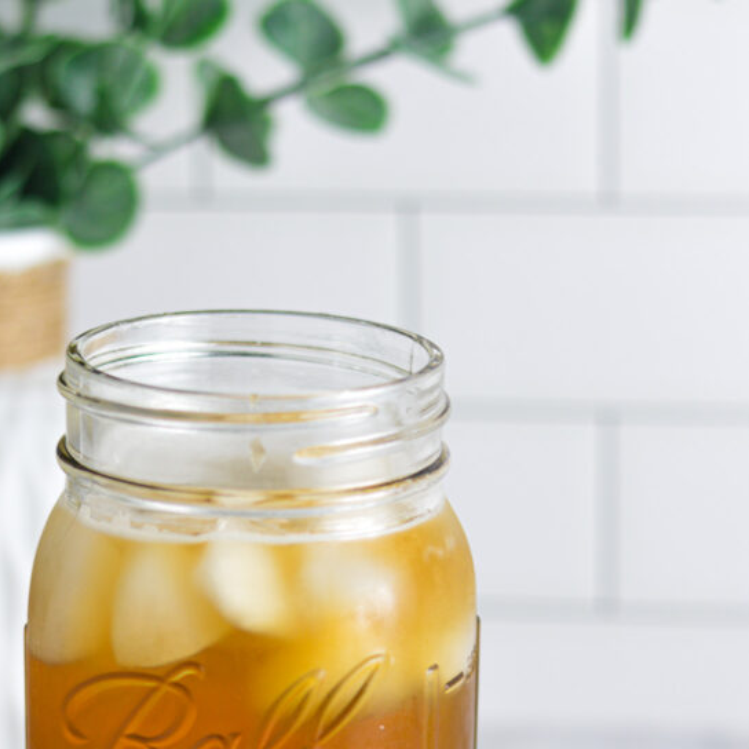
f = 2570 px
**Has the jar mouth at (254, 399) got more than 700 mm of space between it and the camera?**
no

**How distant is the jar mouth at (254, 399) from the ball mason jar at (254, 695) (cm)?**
~5.0 cm

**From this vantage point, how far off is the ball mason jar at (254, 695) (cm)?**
~43.3 cm

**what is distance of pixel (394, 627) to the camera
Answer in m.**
~0.439 m

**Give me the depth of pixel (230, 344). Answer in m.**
~0.487 m

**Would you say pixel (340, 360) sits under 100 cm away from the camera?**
yes

